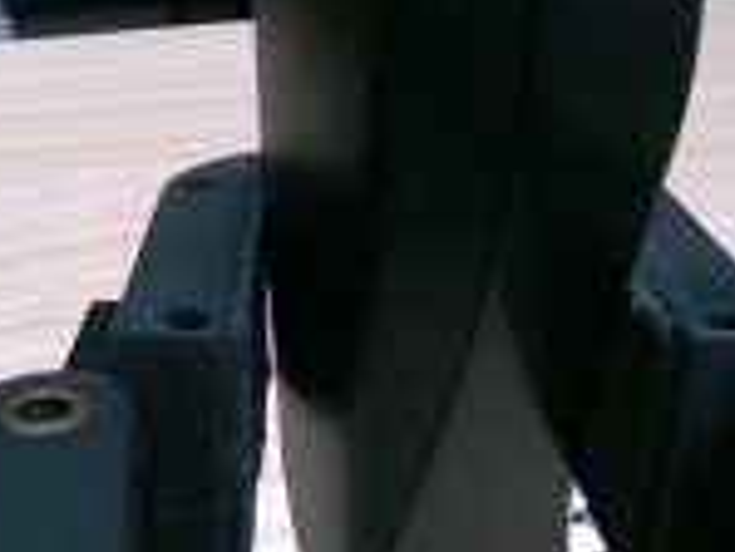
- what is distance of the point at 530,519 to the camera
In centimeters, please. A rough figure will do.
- about 10 cm
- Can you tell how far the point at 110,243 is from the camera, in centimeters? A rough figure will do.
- about 39 cm
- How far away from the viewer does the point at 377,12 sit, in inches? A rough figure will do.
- about 3 in
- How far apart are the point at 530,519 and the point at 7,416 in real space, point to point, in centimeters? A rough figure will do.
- about 5 cm
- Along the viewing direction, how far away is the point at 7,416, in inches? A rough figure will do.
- about 3 in
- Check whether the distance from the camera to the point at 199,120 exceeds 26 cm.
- yep
